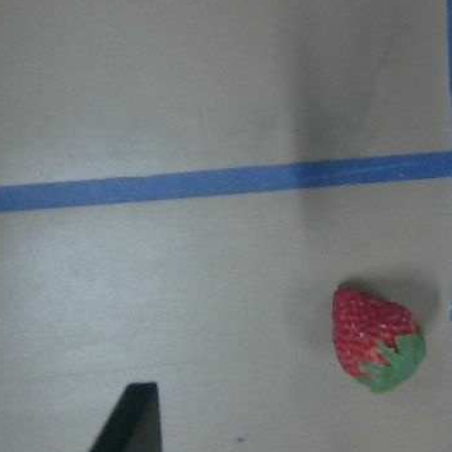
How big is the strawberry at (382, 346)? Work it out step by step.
True size ~ 3.2 cm
Edges: (334, 331), (421, 359)
Size in pixels = sqrt((421 - 334)**2 + (359 - 331)**2) = 91 px
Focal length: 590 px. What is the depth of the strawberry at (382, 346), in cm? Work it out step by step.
Depth = focal length * true size / size in pixels = 590 * 3.2 / 91 = 20.7 cm
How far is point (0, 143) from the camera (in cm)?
21.5
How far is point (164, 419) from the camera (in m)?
0.24
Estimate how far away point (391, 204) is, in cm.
22.2
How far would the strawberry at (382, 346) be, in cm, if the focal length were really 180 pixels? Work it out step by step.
Depth = focal length * true size / size in pixels = 180 * 3.2 / 91 = 6.3 cm
